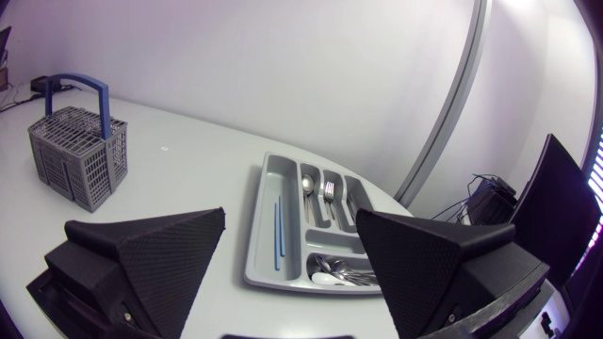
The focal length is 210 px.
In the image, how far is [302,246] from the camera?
1.084 feet

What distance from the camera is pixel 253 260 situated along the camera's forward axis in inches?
11.17

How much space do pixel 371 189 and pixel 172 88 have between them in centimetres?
81.6

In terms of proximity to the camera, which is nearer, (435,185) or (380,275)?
(380,275)

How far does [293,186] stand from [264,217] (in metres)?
0.116

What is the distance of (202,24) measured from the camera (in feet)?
1.947

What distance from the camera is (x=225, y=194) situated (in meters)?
0.442

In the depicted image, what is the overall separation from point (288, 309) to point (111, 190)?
373mm

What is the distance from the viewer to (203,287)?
242 millimetres

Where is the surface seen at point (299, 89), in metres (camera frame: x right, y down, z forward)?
(0.022, -0.244, 0.733)

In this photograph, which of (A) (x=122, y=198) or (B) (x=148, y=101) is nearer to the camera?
(A) (x=122, y=198)

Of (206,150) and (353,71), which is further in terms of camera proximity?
(353,71)

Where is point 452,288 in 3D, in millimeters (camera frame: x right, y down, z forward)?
(42, 34, 36)

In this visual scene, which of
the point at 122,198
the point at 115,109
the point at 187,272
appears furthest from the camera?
the point at 115,109

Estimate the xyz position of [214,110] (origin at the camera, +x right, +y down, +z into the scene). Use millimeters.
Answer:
(-291, -178, 744)

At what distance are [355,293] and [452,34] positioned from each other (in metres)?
1.034

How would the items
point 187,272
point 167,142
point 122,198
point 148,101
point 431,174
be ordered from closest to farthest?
1. point 187,272
2. point 122,198
3. point 167,142
4. point 148,101
5. point 431,174

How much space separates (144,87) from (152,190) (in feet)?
1.816

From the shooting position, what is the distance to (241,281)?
0.277 m

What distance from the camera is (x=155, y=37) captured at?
58.4cm

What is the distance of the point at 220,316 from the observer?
0.698ft

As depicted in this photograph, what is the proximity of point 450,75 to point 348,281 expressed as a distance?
934 millimetres

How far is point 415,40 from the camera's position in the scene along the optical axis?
65.3 cm
